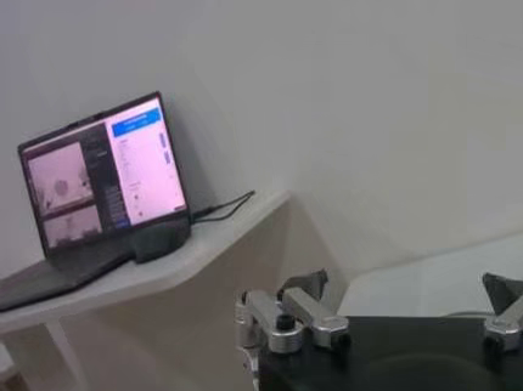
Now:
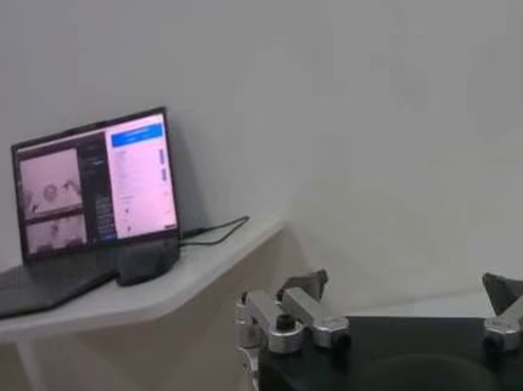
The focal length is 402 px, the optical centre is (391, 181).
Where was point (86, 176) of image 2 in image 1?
[93, 168]
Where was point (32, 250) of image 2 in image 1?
[51, 244]
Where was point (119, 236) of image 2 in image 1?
[132, 222]
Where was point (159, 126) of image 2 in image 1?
[157, 111]
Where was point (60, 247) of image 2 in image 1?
[78, 238]
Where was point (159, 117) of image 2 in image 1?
[155, 102]
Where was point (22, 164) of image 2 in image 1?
[30, 163]
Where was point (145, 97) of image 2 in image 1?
[139, 84]
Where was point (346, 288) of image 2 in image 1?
[354, 250]
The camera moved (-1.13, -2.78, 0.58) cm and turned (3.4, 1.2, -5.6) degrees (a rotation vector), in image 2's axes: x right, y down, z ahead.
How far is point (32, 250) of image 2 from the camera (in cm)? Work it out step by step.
In image 1: (51, 244)
Lens distortion: small
Corrected for the turn = (51, 244) rotated by (-3.4, -1.2, 5.6) degrees = (27, 235)
Parallax in y = 235 - 250 = -15 px
Pixels from centre = 235 - 181 = 54 px
Depth = (focal length * move down - pixels from centre * move ahead) / parallax = (402 * (-2.78) - 54 * 0.58) / (-15) = (-1117.56 - 31.32) / (-15) = -1148.88 / (-15) = 76.6 cm
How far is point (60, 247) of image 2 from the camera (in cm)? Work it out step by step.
In image 1: (78, 238)
Lens distortion: small
Corrected for the turn = (78, 238) rotated by (-3.4, -1.2, 5.6) degrees = (56, 232)
Parallax in y = 232 - 247 = -15 px
Pixels from centre = 232 - 181 = 51 px
Depth = (focal length * move down - pixels from centre * move ahead) / parallax = (402 * (-2.78) - 51 * 0.58) / (-15) = (-1117.56 - 29.58) / (-15) = -1147.14 / (-15) = 76.5 cm
